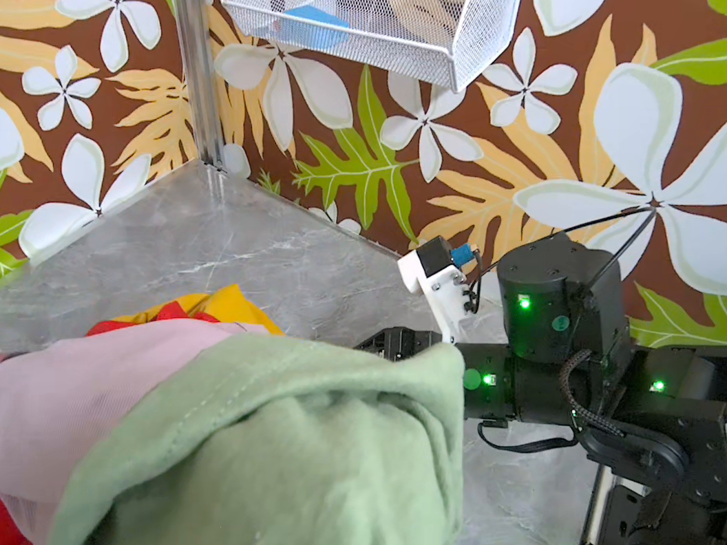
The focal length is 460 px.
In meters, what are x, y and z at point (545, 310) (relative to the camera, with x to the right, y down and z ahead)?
(0.108, 0.022, 0.278)

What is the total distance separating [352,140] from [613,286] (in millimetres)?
484

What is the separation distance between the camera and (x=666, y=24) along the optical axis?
0.43 m

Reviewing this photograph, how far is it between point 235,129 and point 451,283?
0.59 m

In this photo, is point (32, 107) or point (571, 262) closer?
point (571, 262)

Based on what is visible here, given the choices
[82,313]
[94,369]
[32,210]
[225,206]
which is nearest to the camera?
[94,369]

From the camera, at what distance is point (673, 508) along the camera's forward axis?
1.040 feet

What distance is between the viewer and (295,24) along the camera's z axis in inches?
19.63

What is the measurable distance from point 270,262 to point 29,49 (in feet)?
1.18

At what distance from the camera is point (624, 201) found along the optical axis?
529mm

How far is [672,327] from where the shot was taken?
1.878 feet

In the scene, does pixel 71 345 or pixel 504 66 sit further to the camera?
pixel 504 66

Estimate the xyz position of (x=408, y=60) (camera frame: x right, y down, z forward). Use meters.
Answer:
(0.040, -0.176, 0.434)

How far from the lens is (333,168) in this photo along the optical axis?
741mm

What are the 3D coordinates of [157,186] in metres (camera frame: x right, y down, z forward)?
(-0.333, -0.127, 0.751)

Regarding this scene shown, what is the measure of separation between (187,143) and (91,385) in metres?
0.60

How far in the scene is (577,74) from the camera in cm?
49.1

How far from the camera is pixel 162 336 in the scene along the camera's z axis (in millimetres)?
329

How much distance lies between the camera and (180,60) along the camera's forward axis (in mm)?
741

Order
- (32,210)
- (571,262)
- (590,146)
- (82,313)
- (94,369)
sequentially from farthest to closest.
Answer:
(32,210) → (82,313) → (590,146) → (94,369) → (571,262)

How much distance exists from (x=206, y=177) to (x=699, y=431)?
729 millimetres

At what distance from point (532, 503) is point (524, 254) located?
28.7cm

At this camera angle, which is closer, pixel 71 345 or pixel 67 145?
pixel 71 345
